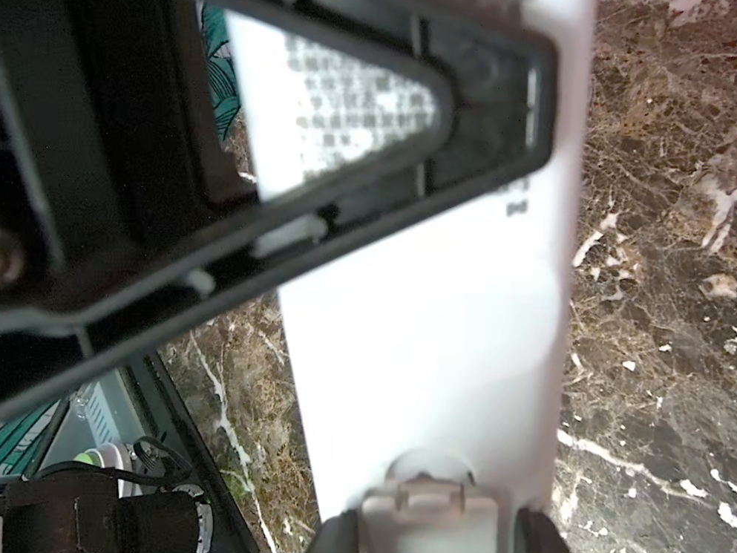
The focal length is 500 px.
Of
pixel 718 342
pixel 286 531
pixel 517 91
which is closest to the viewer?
pixel 517 91

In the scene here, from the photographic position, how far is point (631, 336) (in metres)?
0.257

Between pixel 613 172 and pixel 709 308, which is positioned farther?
pixel 613 172

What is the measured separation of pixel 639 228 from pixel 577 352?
0.075 m

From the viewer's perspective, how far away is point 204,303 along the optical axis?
6.6 centimetres

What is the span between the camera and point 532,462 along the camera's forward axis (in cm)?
8.6

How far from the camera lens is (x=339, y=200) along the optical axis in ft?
0.215

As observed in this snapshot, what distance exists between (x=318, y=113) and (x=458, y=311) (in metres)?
0.034

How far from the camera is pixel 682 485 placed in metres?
0.229

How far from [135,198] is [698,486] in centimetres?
26.4

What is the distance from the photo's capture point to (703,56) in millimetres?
256

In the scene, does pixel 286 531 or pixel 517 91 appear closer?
pixel 517 91

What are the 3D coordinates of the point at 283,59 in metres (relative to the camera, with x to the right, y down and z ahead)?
(-0.010, -0.026, 0.065)

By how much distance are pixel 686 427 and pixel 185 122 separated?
256 millimetres

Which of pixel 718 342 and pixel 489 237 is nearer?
pixel 489 237

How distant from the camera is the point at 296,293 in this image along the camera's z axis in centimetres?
8.0

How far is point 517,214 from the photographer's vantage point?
6.8 cm

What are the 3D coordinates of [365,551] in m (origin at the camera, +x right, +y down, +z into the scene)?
(0.000, 0.046, 0.093)

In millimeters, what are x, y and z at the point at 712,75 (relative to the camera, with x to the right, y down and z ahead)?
(192, -105, 252)

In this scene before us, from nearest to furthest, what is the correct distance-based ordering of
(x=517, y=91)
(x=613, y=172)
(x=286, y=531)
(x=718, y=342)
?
(x=517, y=91) < (x=718, y=342) < (x=613, y=172) < (x=286, y=531)

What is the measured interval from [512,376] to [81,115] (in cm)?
6.9

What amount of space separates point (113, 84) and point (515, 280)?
6.2cm

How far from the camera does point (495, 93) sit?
57mm
